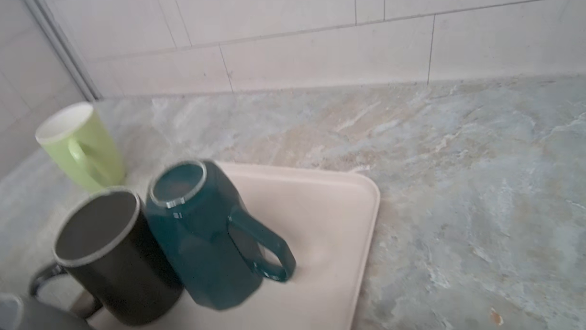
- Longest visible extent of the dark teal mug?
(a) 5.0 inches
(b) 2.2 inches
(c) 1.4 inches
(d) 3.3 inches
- a
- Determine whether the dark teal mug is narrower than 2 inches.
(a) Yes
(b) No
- b
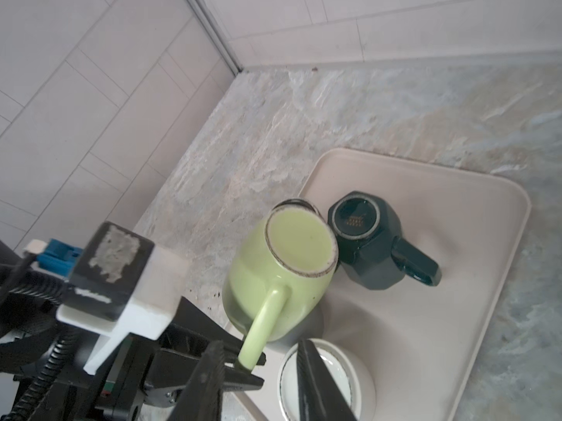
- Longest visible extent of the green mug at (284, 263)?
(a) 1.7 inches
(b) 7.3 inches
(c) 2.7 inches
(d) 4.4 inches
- d
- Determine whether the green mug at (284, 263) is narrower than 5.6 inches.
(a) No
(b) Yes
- b
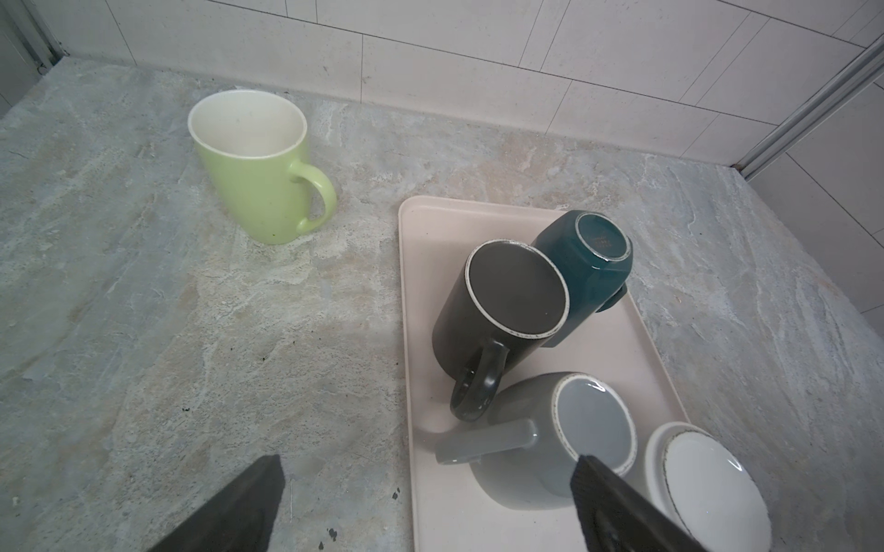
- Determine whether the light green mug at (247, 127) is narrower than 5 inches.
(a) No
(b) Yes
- b
